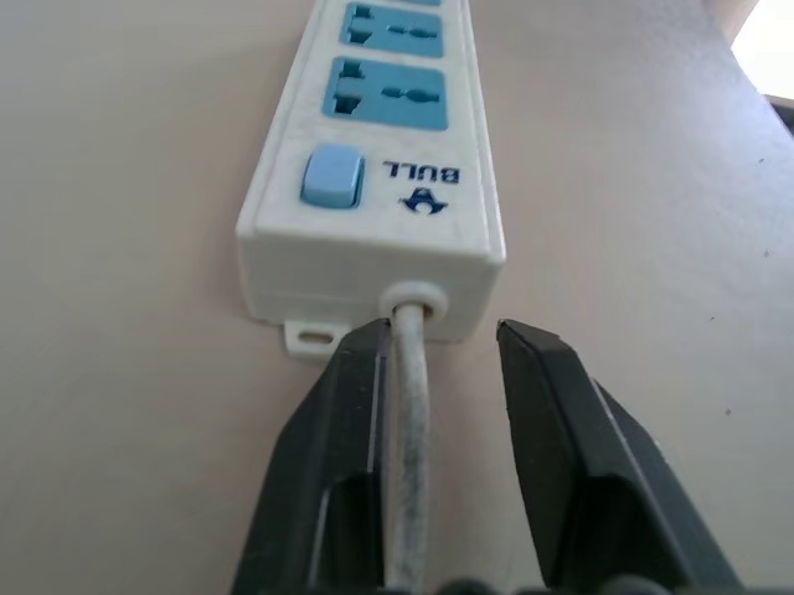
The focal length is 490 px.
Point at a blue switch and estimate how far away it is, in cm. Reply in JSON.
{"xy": [335, 170], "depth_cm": 9.9}
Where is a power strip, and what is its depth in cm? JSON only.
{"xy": [370, 211], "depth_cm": 9.8}
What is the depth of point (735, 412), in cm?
12.2
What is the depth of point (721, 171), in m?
0.190
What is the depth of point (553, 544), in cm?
6.6
